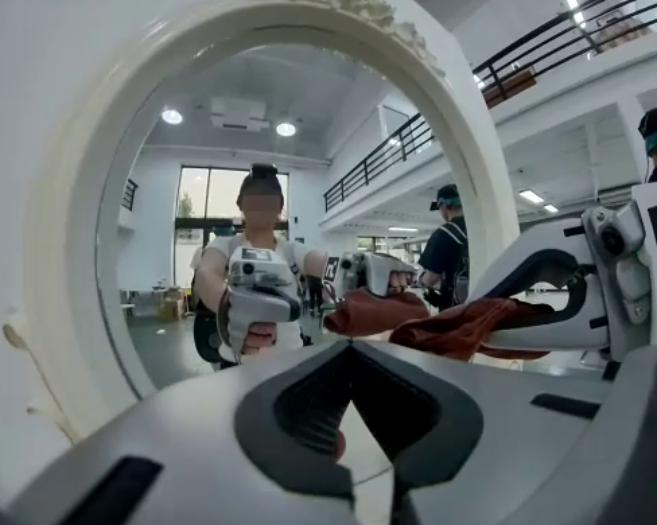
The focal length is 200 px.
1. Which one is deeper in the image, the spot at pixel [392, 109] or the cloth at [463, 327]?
the spot at pixel [392, 109]
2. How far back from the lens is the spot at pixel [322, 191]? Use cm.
approximately 695.2 cm
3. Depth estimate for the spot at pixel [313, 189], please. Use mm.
approximately 6880 mm
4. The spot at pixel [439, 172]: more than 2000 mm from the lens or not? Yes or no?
yes
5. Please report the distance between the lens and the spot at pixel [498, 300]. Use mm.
approximately 116 mm
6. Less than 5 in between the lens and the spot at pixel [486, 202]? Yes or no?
no
